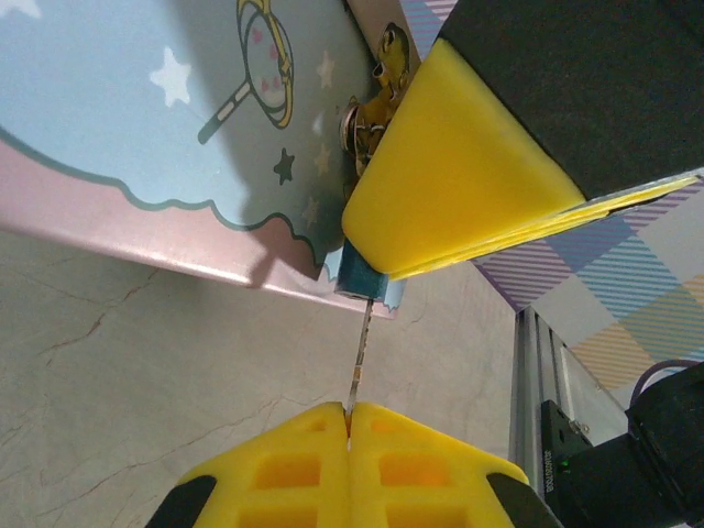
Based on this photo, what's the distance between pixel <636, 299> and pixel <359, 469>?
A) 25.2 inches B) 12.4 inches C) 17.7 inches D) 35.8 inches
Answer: A) 25.2 inches
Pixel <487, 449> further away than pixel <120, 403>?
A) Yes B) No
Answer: A) Yes
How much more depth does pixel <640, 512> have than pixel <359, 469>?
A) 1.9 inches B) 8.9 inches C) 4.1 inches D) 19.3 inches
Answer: B) 8.9 inches
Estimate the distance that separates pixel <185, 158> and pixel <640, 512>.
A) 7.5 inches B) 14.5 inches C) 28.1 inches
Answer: B) 14.5 inches
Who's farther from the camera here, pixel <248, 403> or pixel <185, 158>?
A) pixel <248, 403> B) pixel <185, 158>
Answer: A) pixel <248, 403>
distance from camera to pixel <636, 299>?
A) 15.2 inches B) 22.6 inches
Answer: B) 22.6 inches
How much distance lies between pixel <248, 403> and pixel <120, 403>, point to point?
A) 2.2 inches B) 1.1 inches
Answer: A) 2.2 inches
